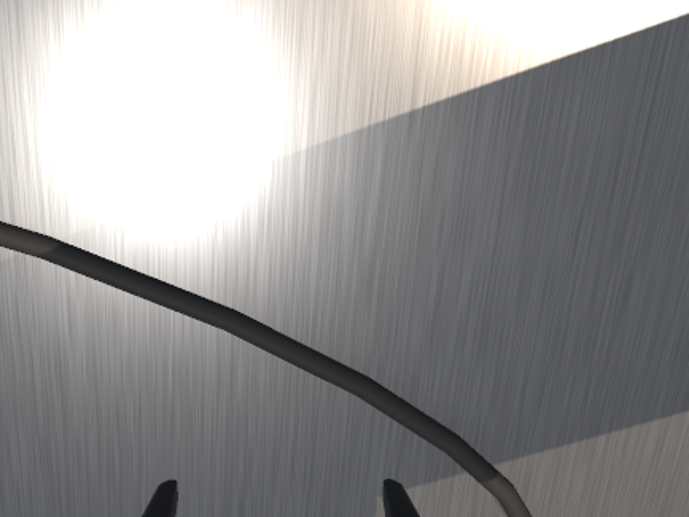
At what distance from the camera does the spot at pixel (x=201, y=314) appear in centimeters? 17.1 cm
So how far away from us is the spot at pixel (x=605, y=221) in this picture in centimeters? 17.3 cm
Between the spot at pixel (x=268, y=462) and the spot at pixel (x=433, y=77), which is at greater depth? the spot at pixel (x=268, y=462)
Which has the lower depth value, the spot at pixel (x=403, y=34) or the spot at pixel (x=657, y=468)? the spot at pixel (x=403, y=34)
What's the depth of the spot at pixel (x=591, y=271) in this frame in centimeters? 17.7 cm
